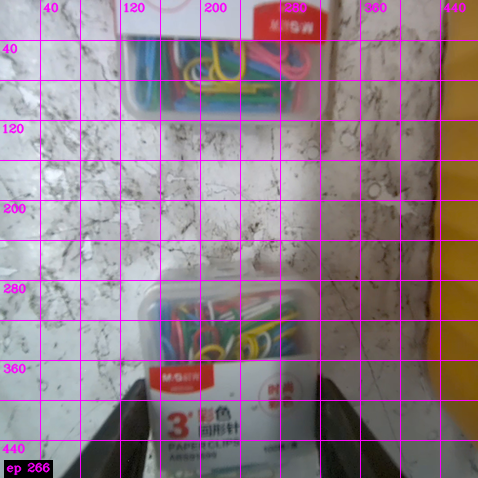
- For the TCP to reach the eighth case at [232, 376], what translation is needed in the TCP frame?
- left 0.1cm / up 1.4cm / back 0.3cm
